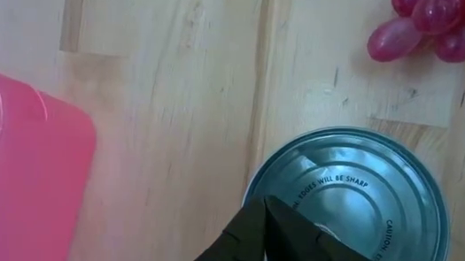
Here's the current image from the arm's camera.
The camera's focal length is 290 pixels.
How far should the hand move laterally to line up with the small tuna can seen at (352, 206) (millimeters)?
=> right by 38mm
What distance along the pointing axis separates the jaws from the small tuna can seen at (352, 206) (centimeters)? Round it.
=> 1cm
